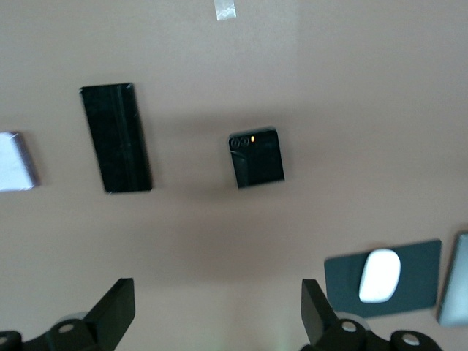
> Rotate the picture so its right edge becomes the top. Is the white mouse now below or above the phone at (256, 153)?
Above
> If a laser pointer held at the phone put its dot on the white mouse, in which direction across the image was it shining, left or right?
Right
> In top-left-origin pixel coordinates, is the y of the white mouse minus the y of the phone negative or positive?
Positive
